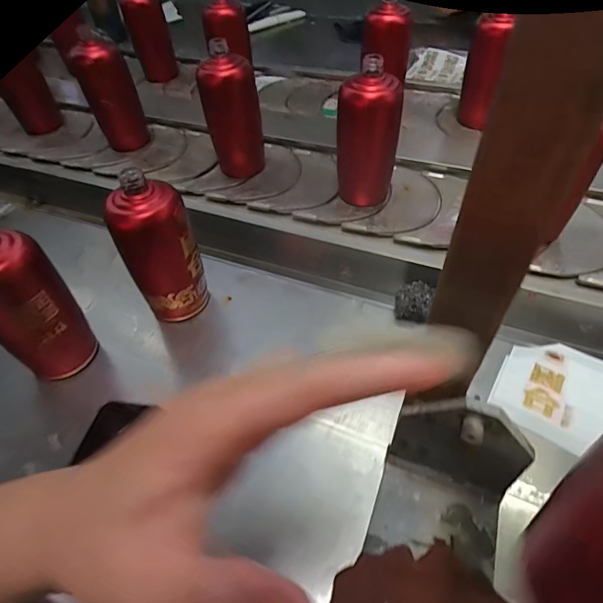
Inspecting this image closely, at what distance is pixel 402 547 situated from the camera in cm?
33.4

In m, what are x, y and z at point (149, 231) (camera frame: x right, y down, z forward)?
(-0.161, -0.075, 0.439)

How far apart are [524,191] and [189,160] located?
658 mm

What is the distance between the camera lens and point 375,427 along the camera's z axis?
0.419 meters

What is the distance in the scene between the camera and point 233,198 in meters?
0.634

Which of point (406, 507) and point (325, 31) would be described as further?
point (325, 31)

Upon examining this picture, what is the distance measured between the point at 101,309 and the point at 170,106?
0.697 metres

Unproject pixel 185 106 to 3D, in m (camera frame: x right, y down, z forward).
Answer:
(-0.300, -0.501, 1.062)

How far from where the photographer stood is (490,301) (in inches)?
9.05

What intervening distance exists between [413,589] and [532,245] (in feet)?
0.858

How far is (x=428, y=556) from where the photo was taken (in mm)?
327

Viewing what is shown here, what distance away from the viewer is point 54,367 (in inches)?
17.73

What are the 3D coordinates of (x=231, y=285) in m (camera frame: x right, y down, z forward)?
(-0.095, -0.021, 0.556)

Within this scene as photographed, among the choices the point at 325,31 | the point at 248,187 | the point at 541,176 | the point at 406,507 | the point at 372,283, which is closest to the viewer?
the point at 541,176

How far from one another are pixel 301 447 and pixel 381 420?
87 millimetres

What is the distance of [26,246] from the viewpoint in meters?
0.383

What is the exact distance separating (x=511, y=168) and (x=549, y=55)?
0.042m

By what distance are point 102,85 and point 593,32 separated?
2.361ft

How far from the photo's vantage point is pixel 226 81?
0.574 metres

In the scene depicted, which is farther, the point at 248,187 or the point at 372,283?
the point at 248,187

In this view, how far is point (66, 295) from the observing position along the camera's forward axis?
446mm

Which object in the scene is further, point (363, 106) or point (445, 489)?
point (363, 106)

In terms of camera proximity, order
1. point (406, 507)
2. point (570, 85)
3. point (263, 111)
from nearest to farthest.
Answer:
point (570, 85) < point (406, 507) < point (263, 111)
